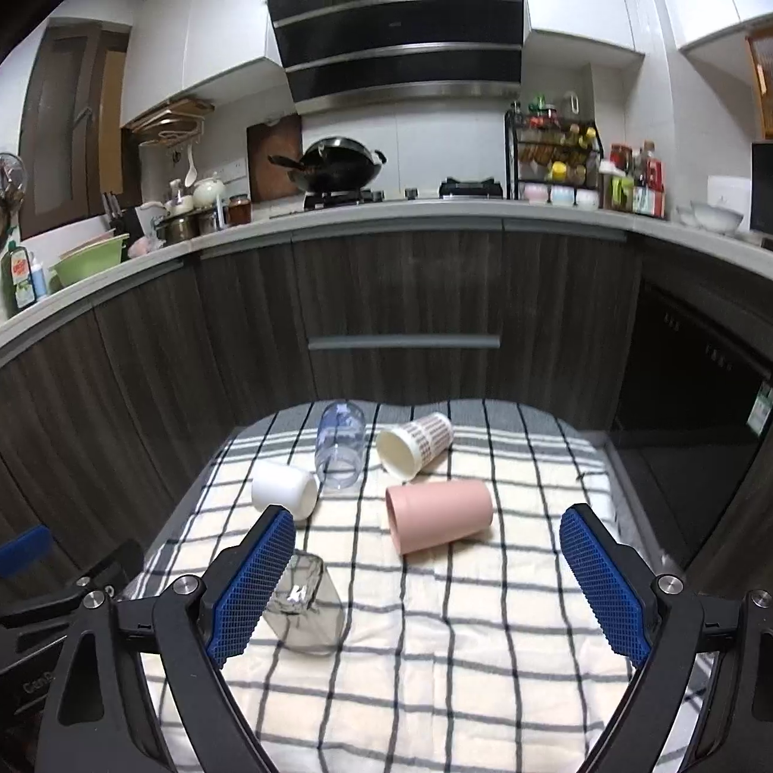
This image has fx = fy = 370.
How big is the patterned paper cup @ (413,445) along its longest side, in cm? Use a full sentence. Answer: Based on the photo, the length of the patterned paper cup @ (413,445) is estimated at 10.5 centimetres.
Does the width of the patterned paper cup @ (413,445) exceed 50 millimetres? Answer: yes
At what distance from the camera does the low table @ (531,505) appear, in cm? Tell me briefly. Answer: The depth of the low table @ (531,505) is 43.1 centimetres.
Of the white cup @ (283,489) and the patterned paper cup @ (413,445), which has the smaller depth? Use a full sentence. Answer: In this photo, of the white cup @ (283,489) and the patterned paper cup @ (413,445), the one closer to the camera is the white cup.
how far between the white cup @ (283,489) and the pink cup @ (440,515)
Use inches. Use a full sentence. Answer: Between the white cup @ (283,489) and the pink cup @ (440,515), the distance is 7.1 inches.
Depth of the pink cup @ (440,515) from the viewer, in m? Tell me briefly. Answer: The pink cup @ (440,515) sits 0.358 metres from the camera.
